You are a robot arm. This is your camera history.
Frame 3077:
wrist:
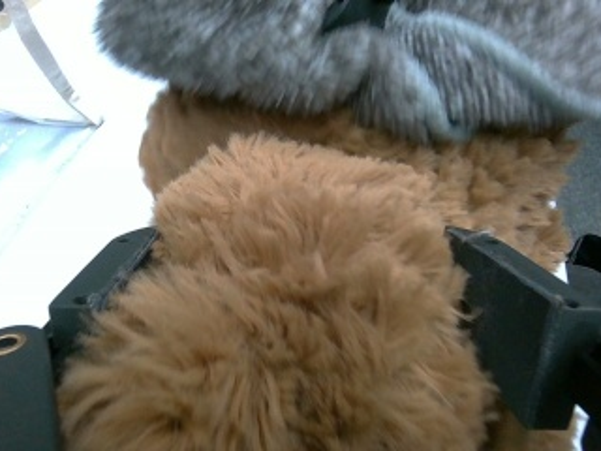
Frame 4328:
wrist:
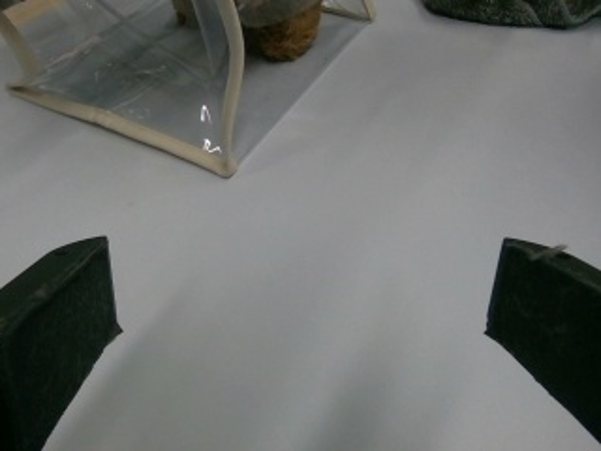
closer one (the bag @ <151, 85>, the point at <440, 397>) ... The point at <440, 397>.
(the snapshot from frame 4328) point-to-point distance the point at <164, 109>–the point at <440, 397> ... 10 inches.
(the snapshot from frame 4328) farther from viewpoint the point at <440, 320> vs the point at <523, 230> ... The point at <523, 230>.
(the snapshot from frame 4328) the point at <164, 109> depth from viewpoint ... 12 inches.
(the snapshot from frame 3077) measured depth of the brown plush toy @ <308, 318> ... 3 inches.
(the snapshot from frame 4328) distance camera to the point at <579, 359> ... 3 inches.
